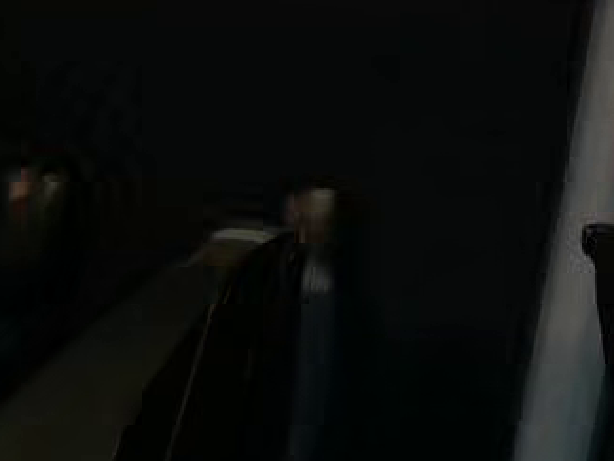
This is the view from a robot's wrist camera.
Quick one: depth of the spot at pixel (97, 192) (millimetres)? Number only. 643
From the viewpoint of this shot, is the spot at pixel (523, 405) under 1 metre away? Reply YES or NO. YES
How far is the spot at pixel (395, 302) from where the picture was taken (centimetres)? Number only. 63.1
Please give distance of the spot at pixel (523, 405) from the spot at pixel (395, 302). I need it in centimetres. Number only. 13.7
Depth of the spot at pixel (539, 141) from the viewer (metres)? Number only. 0.611
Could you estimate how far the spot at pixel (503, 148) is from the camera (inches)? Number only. 24.2
